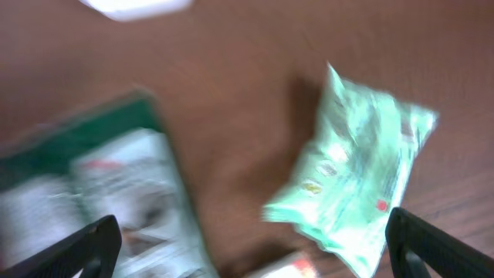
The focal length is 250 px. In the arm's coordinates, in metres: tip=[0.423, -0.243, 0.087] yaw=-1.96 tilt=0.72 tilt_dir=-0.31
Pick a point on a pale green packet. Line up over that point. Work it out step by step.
Pale green packet: pixel (343, 190)
Spot straight below the gripper: (255, 217)
Offset right in the picture ≈ 0.059 m
Offset up in the picture ≈ 0.019 m
Picture right, in the arm's axes = (cos(yaw), sin(yaw)) = (cos(-1.96), sin(-1.96)) = (-0.379, -0.925)
Picture up, in the arm's axes = (-sin(yaw), cos(yaw)) = (0.925, -0.379)
Move = offset right · picture right + offset up · picture up = 0.059 · (-0.379, -0.925) + 0.019 · (0.925, -0.379) = (-0.005, -0.062) m
New position = tip + move = (0.423, -0.243) + (-0.005, -0.062) = (0.418, -0.305) m
Length of the move = √((-0.005)² + (-0.062)²) = 0.062 m
Already lined up (within 0.02 m)? 0.062 ≥ 0.02, so no
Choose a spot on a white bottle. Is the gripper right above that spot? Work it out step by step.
White bottle: pixel (134, 12)
Spot straight below the gripper: (255, 217)
Offset right in the picture ≈ -0.116 m
Offset up in the picture ≈ 0.189 m
Picture right, in the arm's axes = (cos(yaw), sin(yaw)) = (cos(-1.96), sin(-1.96)) = (-0.379, -0.925)
Picture up, in the arm's axes = (-sin(yaw), cos(yaw)) = (0.925, -0.379)
Move = offset right · picture right + offset up · picture up = -0.116 · (-0.379, -0.925) + 0.189 · (0.925, -0.379) = (0.219, 0.036) m
New position = tip + move = (0.423, -0.243) + (0.219, 0.036) = (0.642, -0.207) m
Length of the move = √(0.219² + 0.036²) = 0.222 m
Lined up (within 0.02 m)? 0.222 ≥ 0.02, so no
